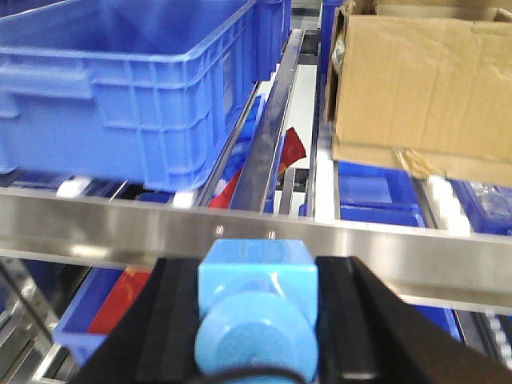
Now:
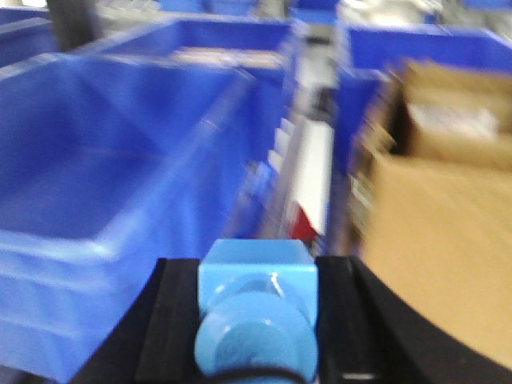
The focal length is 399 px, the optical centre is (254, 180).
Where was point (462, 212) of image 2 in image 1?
[403, 49]
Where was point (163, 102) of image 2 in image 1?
[183, 29]
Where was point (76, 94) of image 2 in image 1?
[111, 25]
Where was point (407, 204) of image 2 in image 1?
[369, 48]
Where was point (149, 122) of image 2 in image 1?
[171, 47]
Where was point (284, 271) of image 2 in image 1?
moved
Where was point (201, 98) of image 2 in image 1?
[214, 23]
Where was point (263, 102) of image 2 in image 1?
[264, 27]
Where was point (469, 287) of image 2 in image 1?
[410, 105]
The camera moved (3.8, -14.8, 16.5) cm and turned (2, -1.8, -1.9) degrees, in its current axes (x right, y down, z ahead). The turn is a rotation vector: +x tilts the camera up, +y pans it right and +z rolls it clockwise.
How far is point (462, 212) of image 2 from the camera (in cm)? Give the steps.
Match in image 1: (403, 49)
Lens distortion: small
Corrected for the turn = (403, 49) rotated by (-2, 1.8, 1.9) degrees = (420, 68)
Parallax in y = 68 − 212 = -144 px
Pixels from centre = 68 − 180 = -112 px
Depth = (focal length × move down − pixels from centre × move ahead) / parallax = (399 × (-14.8) − (-112) × 16.5) / (-144) = (-5905.2 − (-1848)) / (-144) = -4057.2 / (-144) = 28.2 cm
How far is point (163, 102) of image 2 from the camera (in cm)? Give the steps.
Match in image 1: (183, 29)
Lens distortion: small
Corrected for the turn = (183, 29) rotated by (-2, 1.8, 1.9) degrees = (201, 43)
Parallax in y = 43 − 102 = -59 px
Pixels from centre = 43 − 180 = -137 px
Depth = (focal length × move down − pixels from centre × move ahead) / parallax = (399 × (-14.8) − (-137) × 16.5) / (-59) = (-5905.2 − (-2260.5)) / (-59) = -3644.7 / (-59) = 61.8 cm
